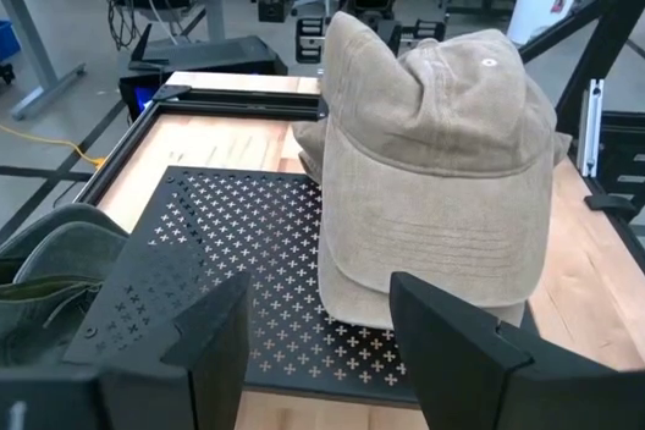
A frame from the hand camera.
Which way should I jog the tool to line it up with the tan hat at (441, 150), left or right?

right

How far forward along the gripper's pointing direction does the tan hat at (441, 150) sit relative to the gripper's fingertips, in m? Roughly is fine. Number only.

0.13

